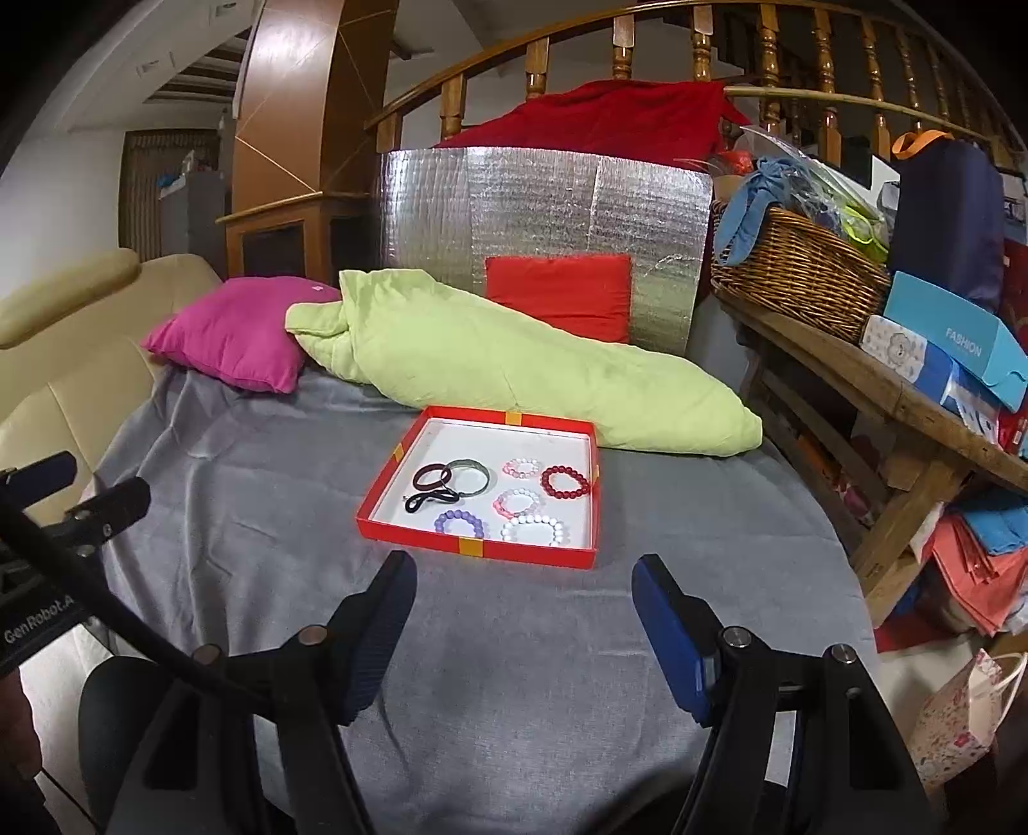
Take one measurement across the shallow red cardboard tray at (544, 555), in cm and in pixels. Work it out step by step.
Real size ~ 28.3 cm
Edges: (381, 470), (599, 496)
Size in pixels = sqrt((599 - 381)**2 + (496 - 470)**2) = 220 px
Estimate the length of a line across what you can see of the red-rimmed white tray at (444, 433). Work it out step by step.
Real size ~ 28.3 cm
Edges: (381, 470), (599, 496)
Size in pixels = sqrt((599 - 381)**2 + (496 - 470)**2) = 220 px
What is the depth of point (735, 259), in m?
0.626
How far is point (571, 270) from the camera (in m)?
1.013
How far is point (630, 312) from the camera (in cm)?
108.7
